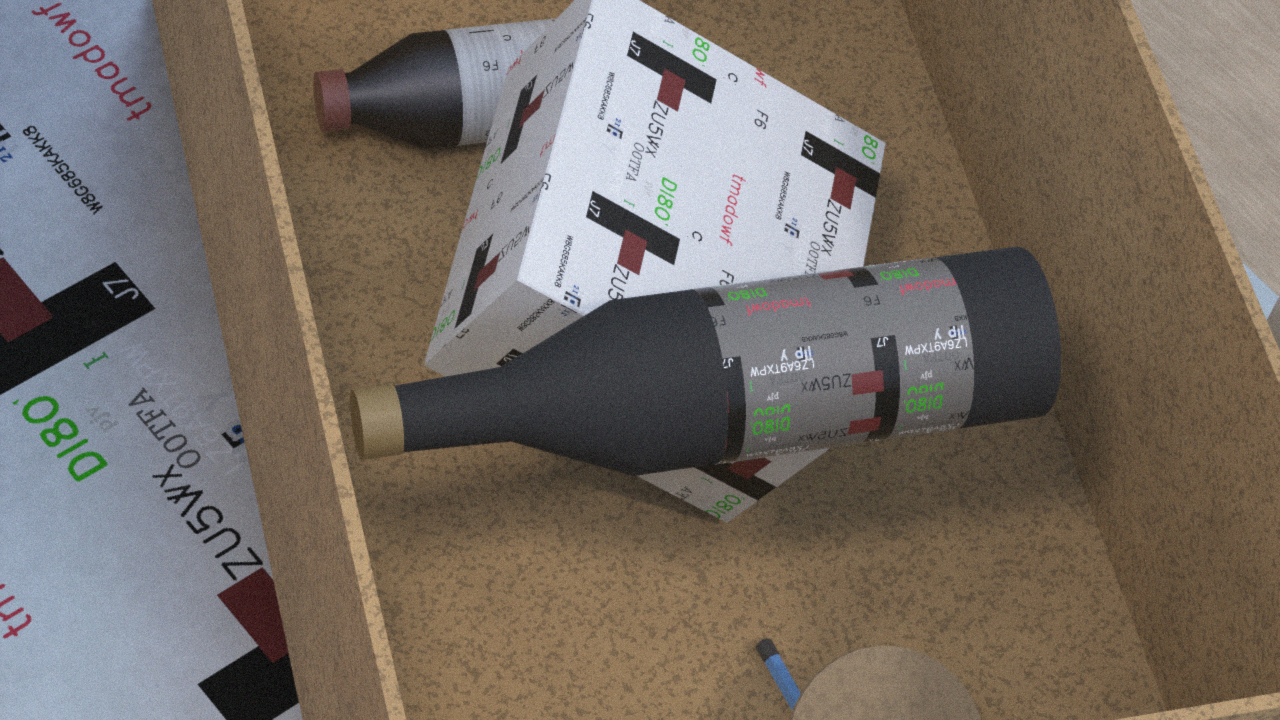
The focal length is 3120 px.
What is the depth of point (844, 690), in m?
1.387
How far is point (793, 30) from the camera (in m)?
1.654
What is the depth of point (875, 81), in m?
1.642
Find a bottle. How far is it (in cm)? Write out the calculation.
Location: (753, 369)
Edge pixels: (352, 426), (1058, 325)
Span in pixels = sqrt((1058 - 352)^2 + (426 - 325)^2) = 713 px
Physical span ≈ 30.6 cm
Distance from the camera = focal length * physical span / span in pixels = 3120 * 30.6 / 713 = 133.9 cm
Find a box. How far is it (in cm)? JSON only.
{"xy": [647, 199], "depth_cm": 141.3}
